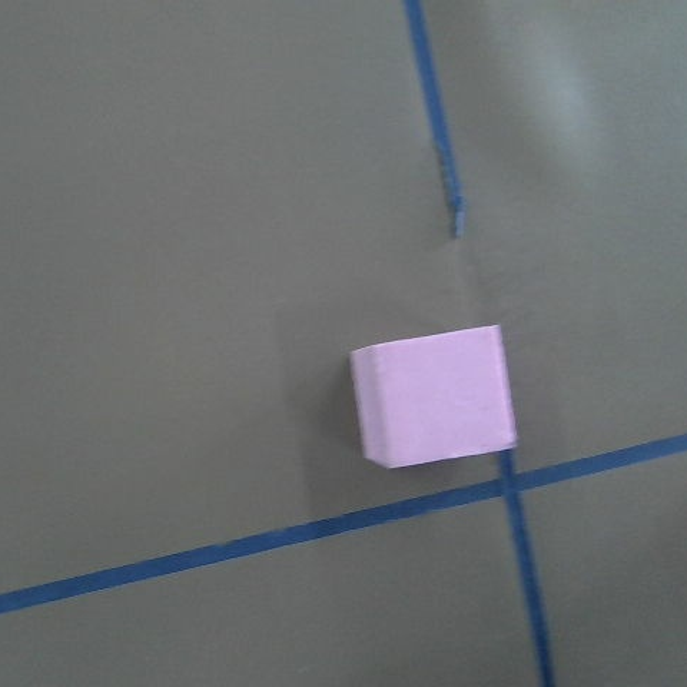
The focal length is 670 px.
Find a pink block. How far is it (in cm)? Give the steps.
Position in the image: (432, 394)
Edge pixels: (423, 336), (443, 458)
Span in the image = √((443 − 423)² + (458 − 336)²) = 124 px
True span ≈ 5.3 cm
Distance = focal length × true span / span in the image = 670 × 5.3 / 124 = 28.6 cm
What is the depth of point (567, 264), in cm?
38.4
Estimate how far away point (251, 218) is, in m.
0.362
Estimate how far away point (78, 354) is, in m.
0.347
